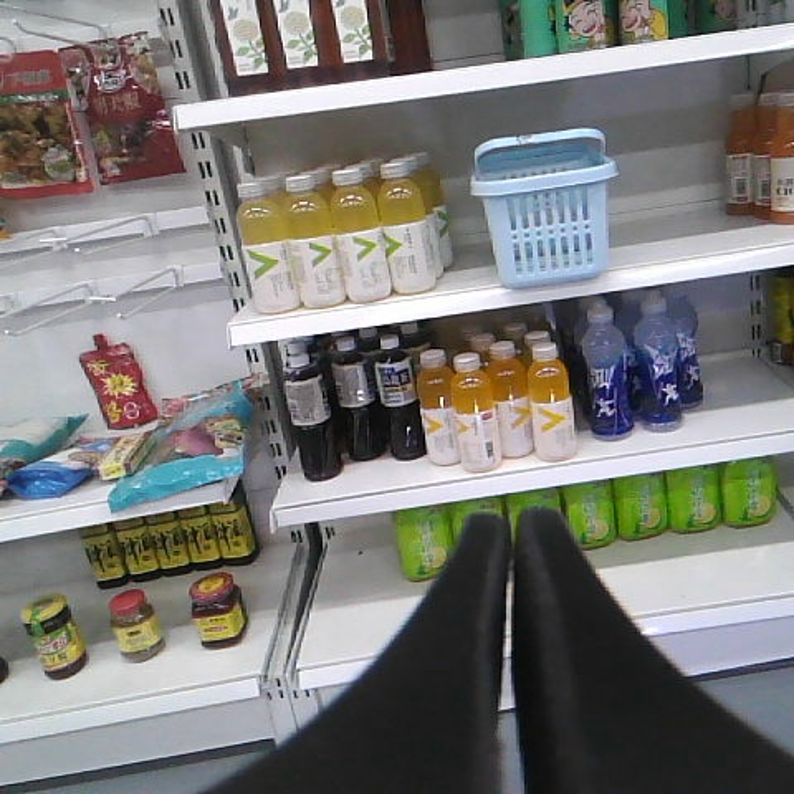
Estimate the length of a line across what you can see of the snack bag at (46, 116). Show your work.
Real span ≈ 22.4 cm
Endpoints: (46, 52), (46, 196)
Apparent span = 196 - 52 = 144 px
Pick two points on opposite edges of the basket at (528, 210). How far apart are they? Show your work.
Real span ≈ 16.3 cm
Endpoints: (486, 216), (606, 201)
Apparent span = √((606 - 486)² + (216 - 201)²) = 121 px
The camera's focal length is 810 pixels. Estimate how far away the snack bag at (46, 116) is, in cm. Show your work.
Distance = focal length · real span / apparent span = 810 · 22.4 / 144 = 126.0 cm
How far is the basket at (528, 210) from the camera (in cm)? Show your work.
Distance = focal length · real span / apparent span = 810 · 16.3 / 121 = 109.1 cm
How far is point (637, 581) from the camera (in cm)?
138.7
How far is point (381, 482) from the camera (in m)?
1.299
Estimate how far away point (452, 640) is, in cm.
8.2
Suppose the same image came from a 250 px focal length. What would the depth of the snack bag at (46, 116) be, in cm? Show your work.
Distance = focal length · real span / apparent span = 250 · 22.4 / 144 = 38.9 cm
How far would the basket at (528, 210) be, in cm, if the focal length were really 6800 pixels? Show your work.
Distance = focal length · real span / apparent span = 6800 · 16.3 / 121 = 916.0 cm
